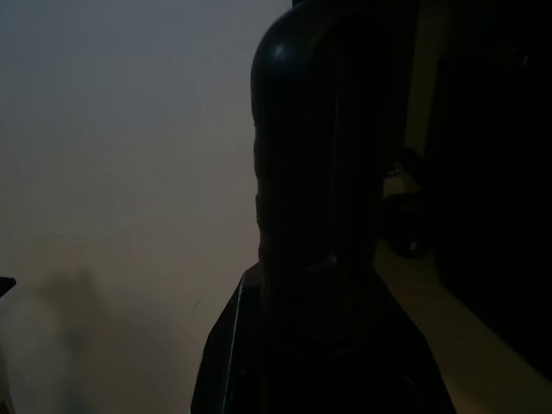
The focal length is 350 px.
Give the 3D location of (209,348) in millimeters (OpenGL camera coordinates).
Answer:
(-13, -28, -66)

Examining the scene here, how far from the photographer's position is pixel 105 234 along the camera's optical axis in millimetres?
414

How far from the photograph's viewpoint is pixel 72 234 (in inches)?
16.57

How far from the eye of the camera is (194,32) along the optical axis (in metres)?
0.31

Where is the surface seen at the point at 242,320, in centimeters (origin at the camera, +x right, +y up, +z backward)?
(-0.7, -2.3, -6.9)

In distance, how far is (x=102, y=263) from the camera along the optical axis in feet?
1.42

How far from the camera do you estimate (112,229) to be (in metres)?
0.41

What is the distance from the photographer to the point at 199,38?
0.31 metres

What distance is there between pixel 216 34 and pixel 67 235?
29.8 centimetres

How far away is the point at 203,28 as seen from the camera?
309 mm

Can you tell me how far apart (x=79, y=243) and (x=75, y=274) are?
0.05 metres

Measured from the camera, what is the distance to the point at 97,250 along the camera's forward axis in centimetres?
42.5

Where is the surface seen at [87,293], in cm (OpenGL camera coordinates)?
(-24.4, -11.7, -45.2)

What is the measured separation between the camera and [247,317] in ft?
0.23
